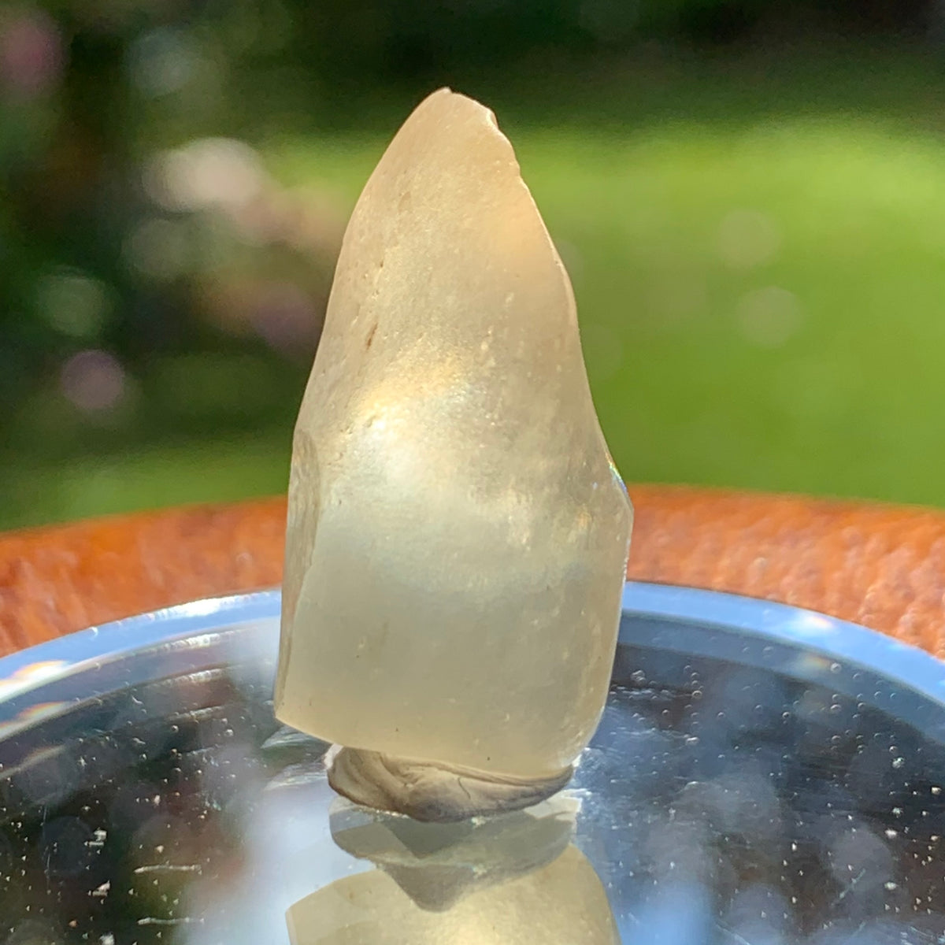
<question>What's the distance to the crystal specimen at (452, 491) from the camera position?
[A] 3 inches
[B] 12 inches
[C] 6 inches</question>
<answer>[A]</answer>
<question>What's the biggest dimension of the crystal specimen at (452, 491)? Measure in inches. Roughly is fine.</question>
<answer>1 inch</answer>
